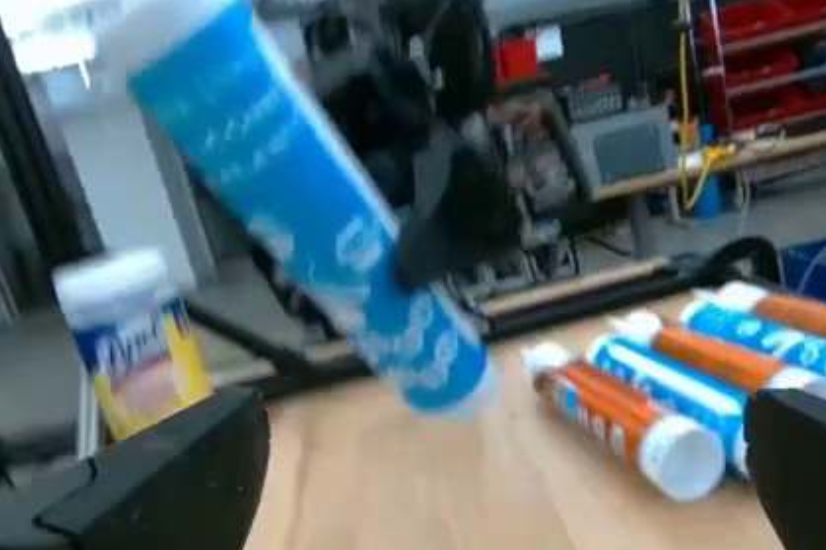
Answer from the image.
Operator: In the camera image, which way should you not move to go from the blue tube at x=247, y=123 toward the orange sealant tube at x=675, y=454, left or right?
Robot: left
Operator: From which side of the photo should a sideways-moving cover start so that the blue tube at x=247, y=123 stays visible longer than the orange sealant tube at x=675, y=454, left or right?
Robot: right
Operator: Towing the orange sealant tube at x=675, y=454 and the blue tube at x=247, y=123 away from the lens together, is the blue tube at x=247, y=123 the trailing one?
Robot: yes
